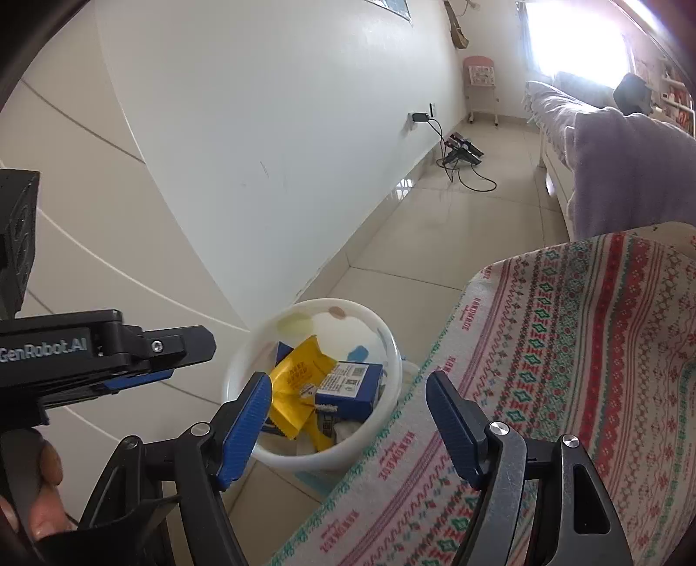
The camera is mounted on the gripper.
Check which of the spot at x=336, y=244 and the spot at x=255, y=131 is farther from the camera. -> The spot at x=336, y=244 is the more distant one.
Can you estimate how far the spot at x=255, y=131 is from the spot at x=550, y=409? Answer in meters. -> Straight line: 0.599 m.
Does the spot at x=550, y=409 sit beyond the 0.4 m mark from the camera? (yes/no) -> No
